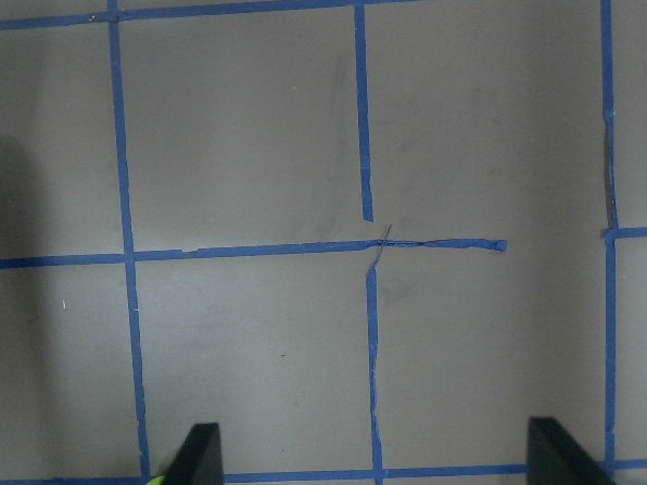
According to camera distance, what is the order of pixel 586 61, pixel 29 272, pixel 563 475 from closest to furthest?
pixel 563 475 < pixel 586 61 < pixel 29 272

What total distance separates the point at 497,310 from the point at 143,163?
384 mm

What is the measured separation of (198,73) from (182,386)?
1.041ft

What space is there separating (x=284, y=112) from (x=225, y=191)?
3.87 inches

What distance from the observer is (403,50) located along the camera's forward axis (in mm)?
491

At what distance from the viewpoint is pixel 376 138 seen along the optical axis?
1.631ft

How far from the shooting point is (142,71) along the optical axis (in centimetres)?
50.4

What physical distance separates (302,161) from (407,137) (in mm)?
106

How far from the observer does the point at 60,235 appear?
518mm

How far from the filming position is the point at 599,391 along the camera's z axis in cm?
50.1

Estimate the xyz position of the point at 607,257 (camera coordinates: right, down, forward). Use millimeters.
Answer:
(281, 15, 493)

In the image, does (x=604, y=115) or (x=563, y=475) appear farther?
(x=604, y=115)

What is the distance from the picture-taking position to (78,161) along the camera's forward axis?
0.512m

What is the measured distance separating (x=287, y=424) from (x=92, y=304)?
235 mm

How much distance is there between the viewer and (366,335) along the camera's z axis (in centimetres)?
50.9

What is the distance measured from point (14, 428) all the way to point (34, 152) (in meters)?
0.290

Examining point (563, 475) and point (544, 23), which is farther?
point (544, 23)

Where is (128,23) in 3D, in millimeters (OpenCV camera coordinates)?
(-192, -216, 501)

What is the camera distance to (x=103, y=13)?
0.502 metres

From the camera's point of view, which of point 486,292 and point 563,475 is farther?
point 486,292

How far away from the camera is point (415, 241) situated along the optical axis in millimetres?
501

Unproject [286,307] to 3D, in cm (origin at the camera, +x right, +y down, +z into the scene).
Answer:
(-3.8, 6.6, 51.1)

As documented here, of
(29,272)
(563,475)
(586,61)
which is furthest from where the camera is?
(29,272)
